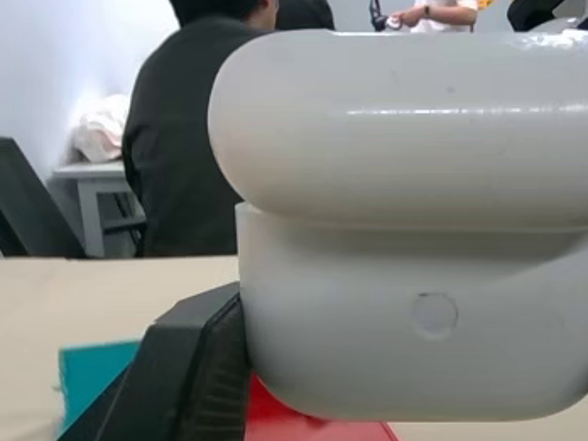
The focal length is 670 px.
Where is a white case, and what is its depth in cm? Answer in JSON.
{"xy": [443, 227], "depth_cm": 7.9}
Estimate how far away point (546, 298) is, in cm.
8.3
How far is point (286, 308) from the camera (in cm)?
8.5
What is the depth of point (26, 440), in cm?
33.6
